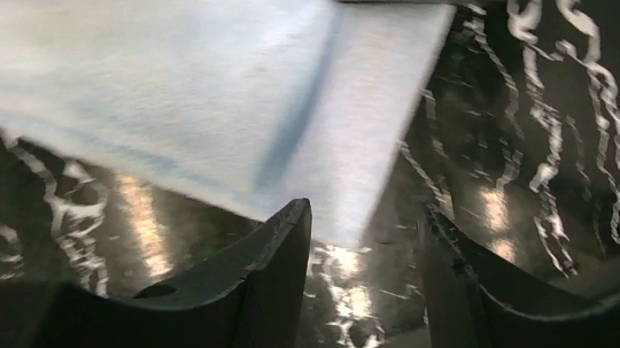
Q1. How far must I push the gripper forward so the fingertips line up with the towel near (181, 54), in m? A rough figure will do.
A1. Around 0.11 metres.

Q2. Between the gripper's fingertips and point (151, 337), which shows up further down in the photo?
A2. Point (151, 337).

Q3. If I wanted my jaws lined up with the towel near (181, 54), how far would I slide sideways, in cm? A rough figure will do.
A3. Left 10 centimetres.

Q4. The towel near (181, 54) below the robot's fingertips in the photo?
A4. No.

